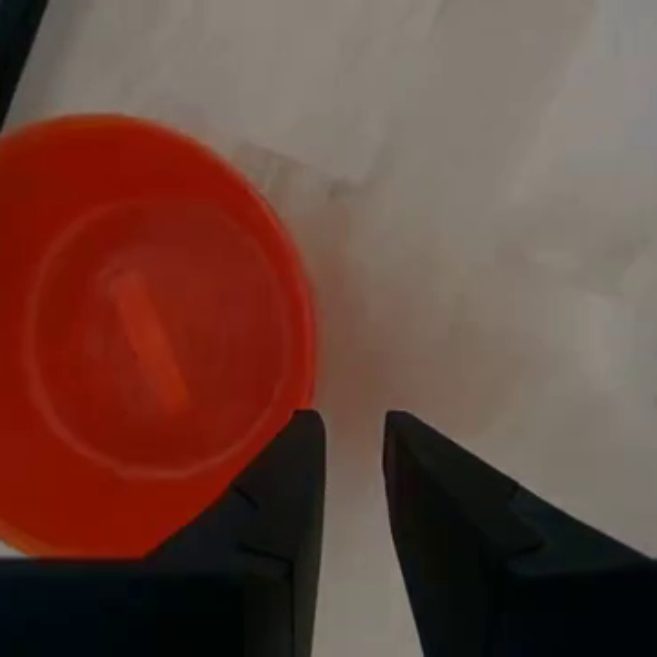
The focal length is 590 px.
Q1. Forward distance along the approach axis, fingertips to the small red bowl at (103, 329)?
A1. 0.093 m.

Q2. If the gripper were to line up with the small red bowl at (103, 329), would it shift left or right?
A2. Left.

